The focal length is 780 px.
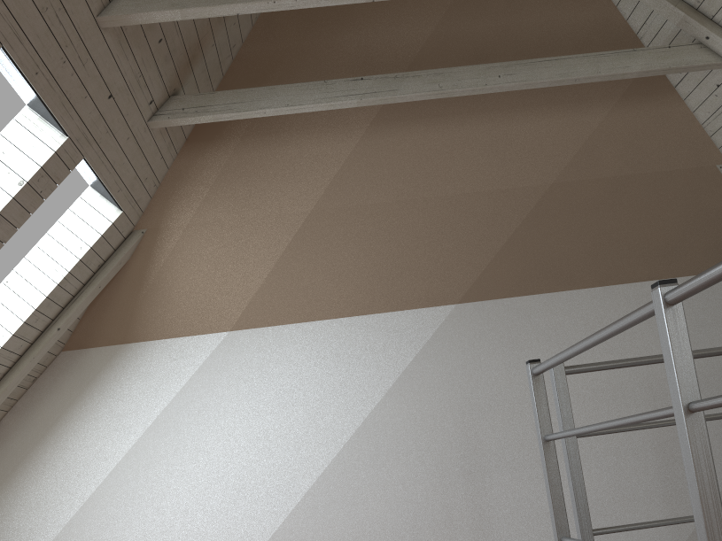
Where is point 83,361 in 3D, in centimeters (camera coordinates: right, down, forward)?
(-119, 39, 332)

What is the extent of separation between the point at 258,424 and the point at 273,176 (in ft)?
3.40

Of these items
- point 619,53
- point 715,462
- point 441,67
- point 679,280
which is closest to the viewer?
point 619,53

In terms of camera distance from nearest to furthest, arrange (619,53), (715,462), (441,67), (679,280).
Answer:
(619,53) → (441,67) → (715,462) → (679,280)

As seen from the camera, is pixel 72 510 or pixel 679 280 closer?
pixel 72 510

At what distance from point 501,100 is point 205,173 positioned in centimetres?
120

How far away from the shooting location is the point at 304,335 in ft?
11.1

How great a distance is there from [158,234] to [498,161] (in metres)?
1.41

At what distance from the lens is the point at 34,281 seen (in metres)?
2.91

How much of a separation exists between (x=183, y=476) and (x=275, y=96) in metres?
1.59

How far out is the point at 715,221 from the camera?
3.47 m

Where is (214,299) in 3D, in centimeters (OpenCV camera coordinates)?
(-62, 13, 332)

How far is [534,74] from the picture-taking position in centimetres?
285

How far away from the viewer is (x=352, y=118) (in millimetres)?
3130

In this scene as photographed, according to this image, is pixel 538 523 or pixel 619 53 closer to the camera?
pixel 619 53

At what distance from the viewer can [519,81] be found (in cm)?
284

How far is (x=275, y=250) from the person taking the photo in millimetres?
3278

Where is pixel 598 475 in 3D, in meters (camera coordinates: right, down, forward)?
(1.03, 0.88, 3.29)

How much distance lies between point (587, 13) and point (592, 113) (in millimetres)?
373

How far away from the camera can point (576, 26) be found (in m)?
3.11

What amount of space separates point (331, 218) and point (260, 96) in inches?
25.8

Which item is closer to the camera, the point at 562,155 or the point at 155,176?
the point at 155,176

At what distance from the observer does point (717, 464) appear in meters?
3.33
